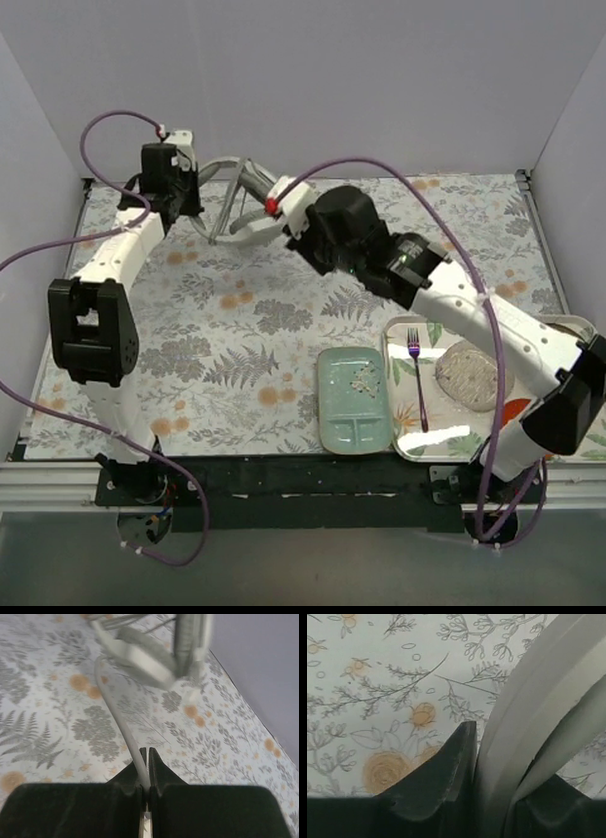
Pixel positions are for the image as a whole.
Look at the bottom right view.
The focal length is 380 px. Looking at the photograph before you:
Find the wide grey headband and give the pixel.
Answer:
(597, 655)

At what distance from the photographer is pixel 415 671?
0.316 metres

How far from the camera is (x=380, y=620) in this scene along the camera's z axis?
0.319 m

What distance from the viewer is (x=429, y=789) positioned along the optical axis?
0.269ft

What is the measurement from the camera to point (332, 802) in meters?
0.037

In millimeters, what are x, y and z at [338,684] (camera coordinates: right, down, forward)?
(-96, -34, 320)

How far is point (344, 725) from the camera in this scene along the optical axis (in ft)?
1.049

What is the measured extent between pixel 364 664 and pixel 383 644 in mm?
22

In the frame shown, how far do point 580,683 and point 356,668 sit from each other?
27.1 cm

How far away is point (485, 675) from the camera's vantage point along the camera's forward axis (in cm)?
31.3

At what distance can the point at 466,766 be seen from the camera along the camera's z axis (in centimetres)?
9.9

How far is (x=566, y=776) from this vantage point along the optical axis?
12.12 inches

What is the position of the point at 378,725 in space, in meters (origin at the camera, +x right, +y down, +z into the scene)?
(-0.062, -0.001, 0.318)

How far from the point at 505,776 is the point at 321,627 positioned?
0.932 feet

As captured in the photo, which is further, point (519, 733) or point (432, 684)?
point (432, 684)

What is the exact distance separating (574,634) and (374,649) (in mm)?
262

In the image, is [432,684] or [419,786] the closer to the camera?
[419,786]
